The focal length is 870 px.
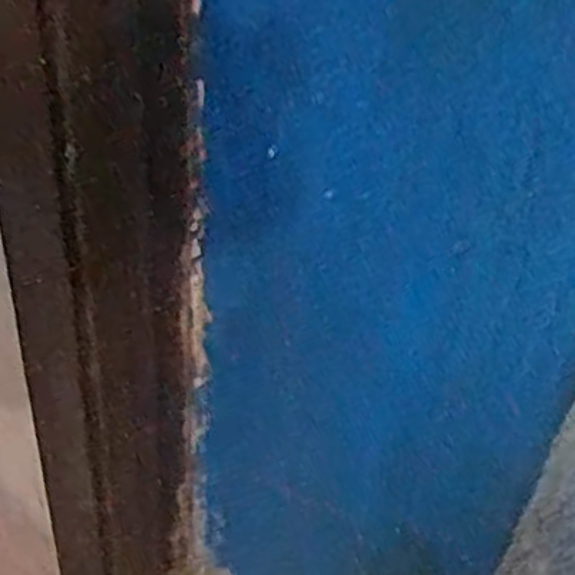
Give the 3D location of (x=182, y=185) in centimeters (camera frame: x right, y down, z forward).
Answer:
(-5.4, -5.0, 45.9)

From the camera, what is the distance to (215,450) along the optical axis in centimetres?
54.9

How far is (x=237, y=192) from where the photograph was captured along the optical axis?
46.1 cm

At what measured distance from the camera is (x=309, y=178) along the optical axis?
453 millimetres

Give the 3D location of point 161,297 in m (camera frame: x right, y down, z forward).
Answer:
(-0.071, 0.007, 0.493)

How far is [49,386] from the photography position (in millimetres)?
549

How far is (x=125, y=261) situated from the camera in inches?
19.02

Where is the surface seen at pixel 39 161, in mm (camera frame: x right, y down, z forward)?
(-123, -60, 446)

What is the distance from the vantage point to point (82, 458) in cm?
57.8

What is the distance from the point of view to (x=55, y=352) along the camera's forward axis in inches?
20.96

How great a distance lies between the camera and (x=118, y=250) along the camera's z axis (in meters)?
0.480

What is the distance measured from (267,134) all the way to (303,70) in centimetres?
3.4

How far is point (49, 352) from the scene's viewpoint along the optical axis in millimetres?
533
